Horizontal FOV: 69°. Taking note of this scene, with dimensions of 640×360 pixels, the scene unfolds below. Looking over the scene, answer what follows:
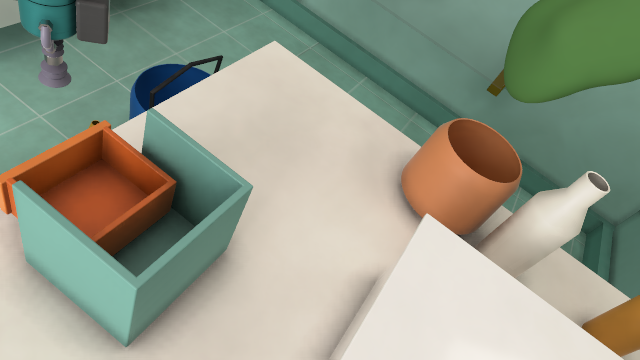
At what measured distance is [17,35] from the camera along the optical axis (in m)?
1.95

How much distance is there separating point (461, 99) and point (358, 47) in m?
0.65

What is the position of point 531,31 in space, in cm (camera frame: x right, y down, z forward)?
(29.1, -20.4, 63.8)

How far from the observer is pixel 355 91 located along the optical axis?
102.47 inches

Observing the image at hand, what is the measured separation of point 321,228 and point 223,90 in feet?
1.06

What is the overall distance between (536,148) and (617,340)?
1.92 m

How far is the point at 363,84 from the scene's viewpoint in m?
2.68

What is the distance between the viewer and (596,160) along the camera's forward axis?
2365 millimetres

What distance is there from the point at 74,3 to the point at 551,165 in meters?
2.58

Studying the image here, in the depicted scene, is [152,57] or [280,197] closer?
[280,197]

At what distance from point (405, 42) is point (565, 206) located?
202.8 centimetres

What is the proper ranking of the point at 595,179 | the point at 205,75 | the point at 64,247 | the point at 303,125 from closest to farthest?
1. the point at 64,247
2. the point at 595,179
3. the point at 303,125
4. the point at 205,75

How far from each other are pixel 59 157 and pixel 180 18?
2.09 metres

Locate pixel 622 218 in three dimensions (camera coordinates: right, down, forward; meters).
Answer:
(1.602, 0.204, 2.455)

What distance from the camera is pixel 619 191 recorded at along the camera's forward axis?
2389mm

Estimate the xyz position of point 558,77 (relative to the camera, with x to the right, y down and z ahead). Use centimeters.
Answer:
(30.4, -13.1, 59.2)

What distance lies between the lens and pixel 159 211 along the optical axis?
59.7 centimetres

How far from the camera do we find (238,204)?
539mm

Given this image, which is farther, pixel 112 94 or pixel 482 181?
pixel 112 94

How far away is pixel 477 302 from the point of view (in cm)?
55.4

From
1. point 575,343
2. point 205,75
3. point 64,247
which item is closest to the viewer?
point 64,247

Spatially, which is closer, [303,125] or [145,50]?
[303,125]

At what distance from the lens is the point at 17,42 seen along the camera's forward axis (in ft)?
6.33
